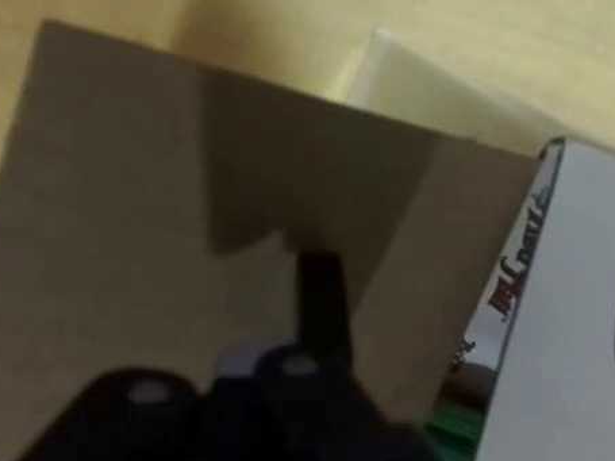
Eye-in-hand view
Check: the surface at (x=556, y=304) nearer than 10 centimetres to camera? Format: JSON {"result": false}
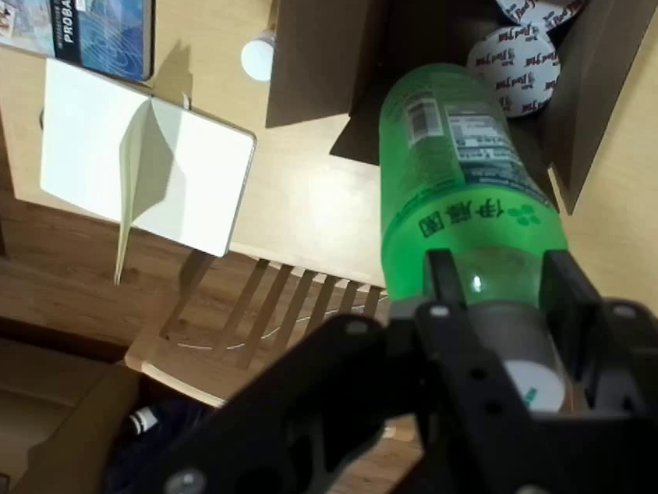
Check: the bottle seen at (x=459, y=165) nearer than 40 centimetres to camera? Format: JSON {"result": true}
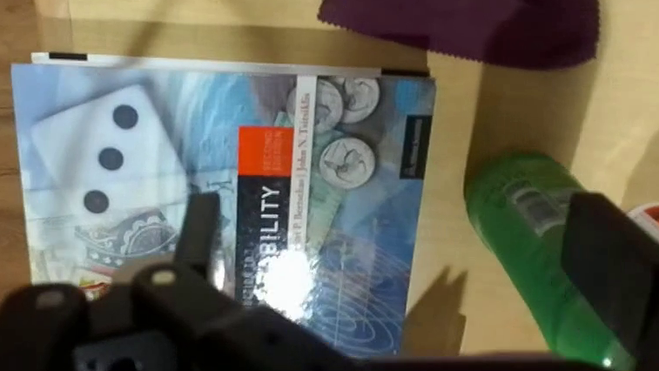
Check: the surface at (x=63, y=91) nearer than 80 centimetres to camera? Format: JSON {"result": true}
